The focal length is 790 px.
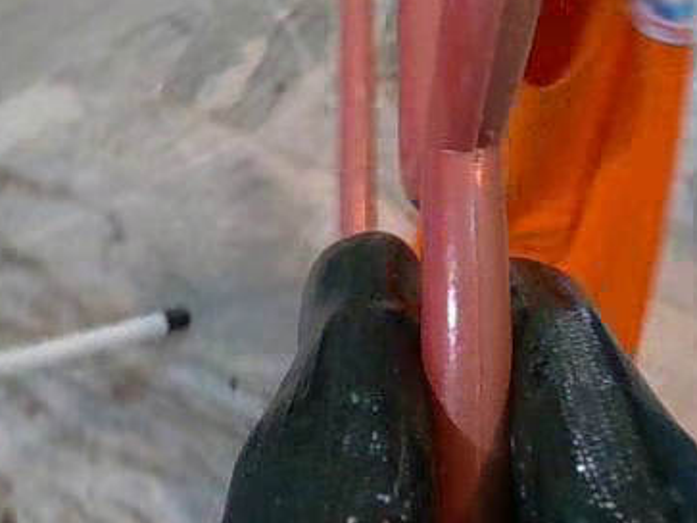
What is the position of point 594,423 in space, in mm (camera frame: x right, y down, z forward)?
(19, 13, 60)

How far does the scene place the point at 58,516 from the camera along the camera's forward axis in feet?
2.648

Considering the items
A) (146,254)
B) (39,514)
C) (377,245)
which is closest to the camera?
(377,245)

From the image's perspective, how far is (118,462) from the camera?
0.835 metres

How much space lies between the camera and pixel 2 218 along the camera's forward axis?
3.473 ft

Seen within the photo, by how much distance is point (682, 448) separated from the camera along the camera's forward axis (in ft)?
0.197

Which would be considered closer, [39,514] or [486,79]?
[486,79]

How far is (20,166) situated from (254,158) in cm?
33.7

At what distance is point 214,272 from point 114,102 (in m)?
0.385

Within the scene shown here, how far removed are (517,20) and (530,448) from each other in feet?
0.126

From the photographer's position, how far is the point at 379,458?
0.058m

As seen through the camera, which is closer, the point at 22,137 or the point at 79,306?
the point at 79,306

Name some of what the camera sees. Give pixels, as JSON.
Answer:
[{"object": "hanger", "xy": [467, 154]}]

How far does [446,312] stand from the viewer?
6.9 centimetres

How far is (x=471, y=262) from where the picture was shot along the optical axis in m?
0.070

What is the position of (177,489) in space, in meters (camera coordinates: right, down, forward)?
(-0.173, 0.232, 0.811)

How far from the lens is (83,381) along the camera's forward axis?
2.940 ft
